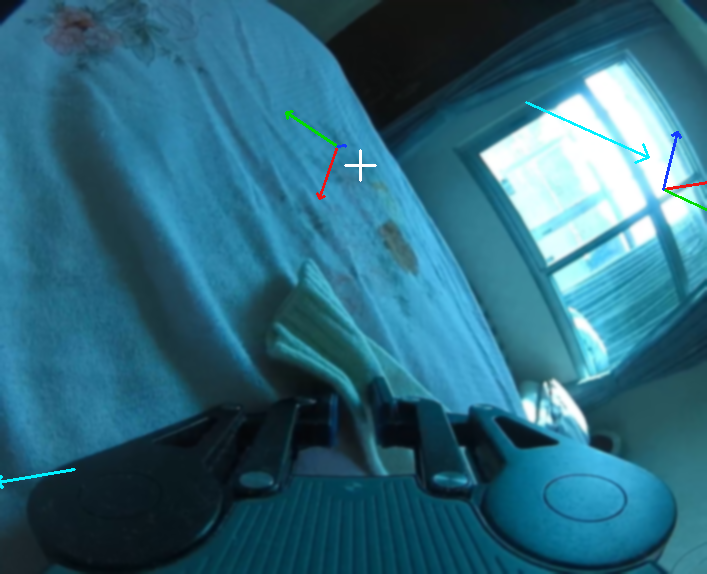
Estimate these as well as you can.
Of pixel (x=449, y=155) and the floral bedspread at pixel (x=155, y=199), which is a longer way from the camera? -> Pixel (x=449, y=155)
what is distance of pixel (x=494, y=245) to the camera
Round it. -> 1.7m
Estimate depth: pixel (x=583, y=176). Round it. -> 1.5m
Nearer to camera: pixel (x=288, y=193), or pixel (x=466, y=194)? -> Pixel (x=288, y=193)
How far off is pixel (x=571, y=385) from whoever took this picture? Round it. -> 1.7m
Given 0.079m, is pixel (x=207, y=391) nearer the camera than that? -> No
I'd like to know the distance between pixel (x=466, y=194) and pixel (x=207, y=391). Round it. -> 1.8m
